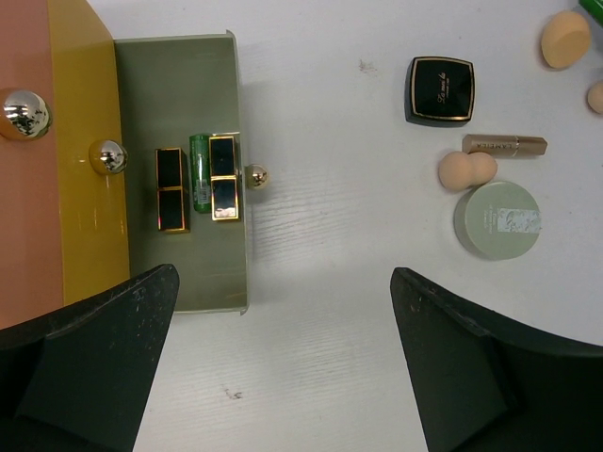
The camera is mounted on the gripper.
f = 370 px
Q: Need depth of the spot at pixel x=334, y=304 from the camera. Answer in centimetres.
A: 36.5
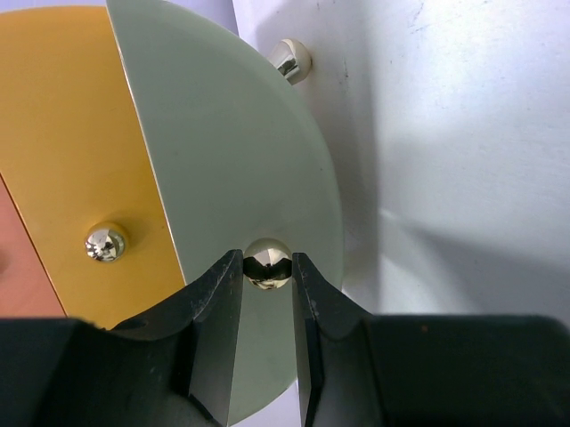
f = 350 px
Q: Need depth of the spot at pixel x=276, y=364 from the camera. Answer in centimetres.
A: 18.2
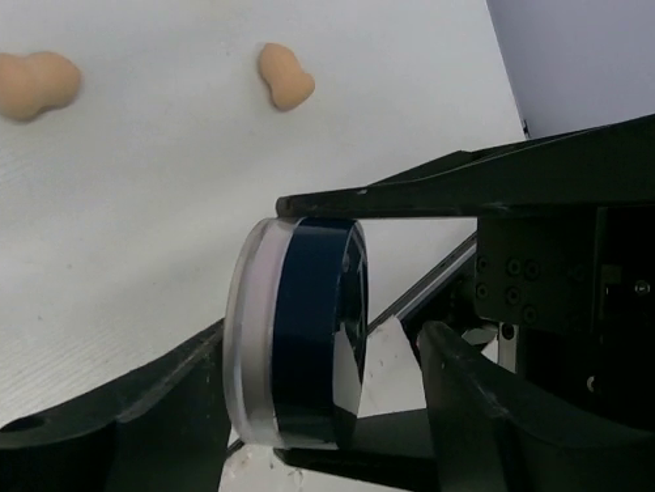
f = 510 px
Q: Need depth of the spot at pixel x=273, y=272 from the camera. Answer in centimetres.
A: 11.9
